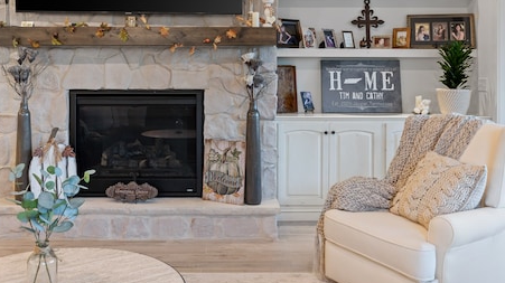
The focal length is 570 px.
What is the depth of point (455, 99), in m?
4.484
